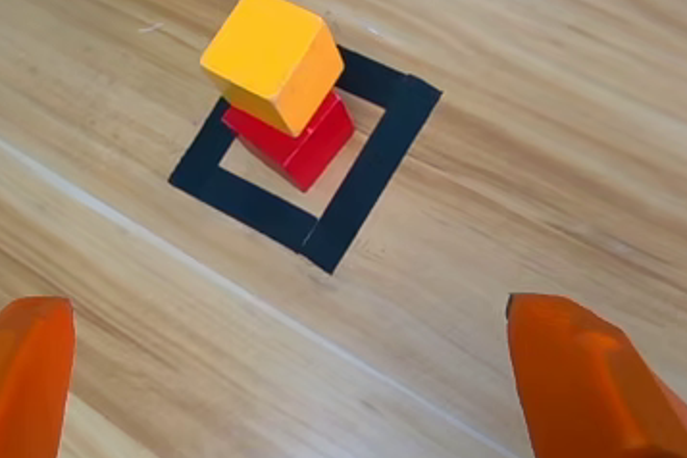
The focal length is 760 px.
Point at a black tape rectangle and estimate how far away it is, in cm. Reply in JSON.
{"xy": [372, 168], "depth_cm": 36.2}
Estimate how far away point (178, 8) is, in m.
0.411
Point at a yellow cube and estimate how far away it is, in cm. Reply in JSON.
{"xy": [270, 56], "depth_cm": 29.6}
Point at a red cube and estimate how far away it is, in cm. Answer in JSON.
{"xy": [293, 141], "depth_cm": 33.3}
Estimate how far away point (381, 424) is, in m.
0.339
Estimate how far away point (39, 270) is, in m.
0.406
